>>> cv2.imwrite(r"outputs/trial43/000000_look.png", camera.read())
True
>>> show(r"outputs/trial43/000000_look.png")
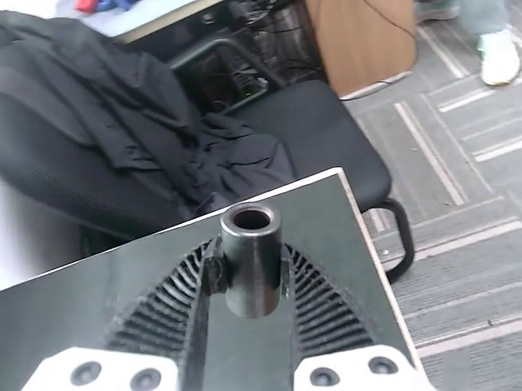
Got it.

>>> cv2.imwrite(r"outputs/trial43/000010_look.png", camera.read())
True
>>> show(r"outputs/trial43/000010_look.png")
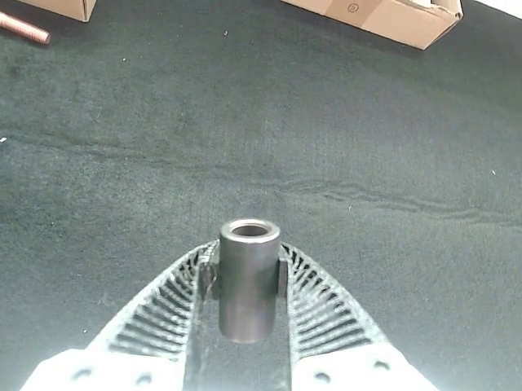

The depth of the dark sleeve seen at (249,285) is 4.6 inches.
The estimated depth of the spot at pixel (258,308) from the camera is 4.8 inches.
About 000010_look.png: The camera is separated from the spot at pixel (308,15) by 14.1 inches.
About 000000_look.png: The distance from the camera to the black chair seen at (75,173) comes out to 23.6 inches.
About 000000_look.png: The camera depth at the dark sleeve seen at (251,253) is 4.7 inches.
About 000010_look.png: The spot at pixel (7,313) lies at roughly 8.1 inches from the camera.
